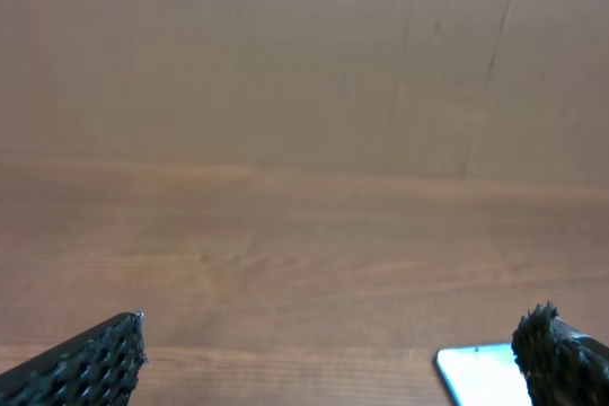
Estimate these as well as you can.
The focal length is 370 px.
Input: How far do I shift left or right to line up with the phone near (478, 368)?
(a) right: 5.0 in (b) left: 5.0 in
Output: a
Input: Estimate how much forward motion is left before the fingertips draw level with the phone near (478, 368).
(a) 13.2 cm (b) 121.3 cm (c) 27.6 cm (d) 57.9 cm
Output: a
